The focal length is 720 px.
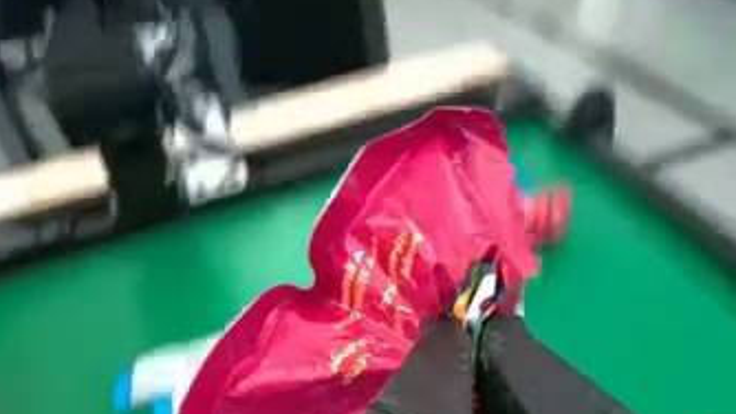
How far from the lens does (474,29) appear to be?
3.140 metres

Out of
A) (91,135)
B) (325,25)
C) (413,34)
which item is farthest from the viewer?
(413,34)

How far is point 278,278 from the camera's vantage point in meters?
0.538

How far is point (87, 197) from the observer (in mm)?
652

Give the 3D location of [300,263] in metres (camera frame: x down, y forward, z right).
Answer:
(0.043, 0.550, -0.051)

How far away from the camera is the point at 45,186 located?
0.691m

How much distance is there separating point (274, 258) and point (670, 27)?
108.71 inches

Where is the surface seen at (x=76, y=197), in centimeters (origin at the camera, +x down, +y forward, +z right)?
(-0.8, 65.5, -26.1)

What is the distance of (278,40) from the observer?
2.627m

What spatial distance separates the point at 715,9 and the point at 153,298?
3.039 m

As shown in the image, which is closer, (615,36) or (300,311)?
(300,311)

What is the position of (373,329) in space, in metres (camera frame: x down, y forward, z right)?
(0.019, 0.112, 0.001)

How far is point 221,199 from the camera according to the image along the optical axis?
0.627m

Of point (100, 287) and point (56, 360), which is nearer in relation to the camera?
point (56, 360)

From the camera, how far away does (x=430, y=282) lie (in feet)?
0.358

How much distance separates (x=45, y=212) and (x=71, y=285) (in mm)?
104

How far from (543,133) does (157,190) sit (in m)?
0.345

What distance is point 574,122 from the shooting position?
62.4 cm

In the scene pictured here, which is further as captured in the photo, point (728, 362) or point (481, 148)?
point (728, 362)

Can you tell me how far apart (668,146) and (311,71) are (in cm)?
127.6

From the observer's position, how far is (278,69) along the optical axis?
2.684 metres

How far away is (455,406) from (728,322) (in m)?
0.425

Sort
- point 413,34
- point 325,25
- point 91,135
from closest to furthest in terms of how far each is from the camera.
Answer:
point 91,135, point 325,25, point 413,34
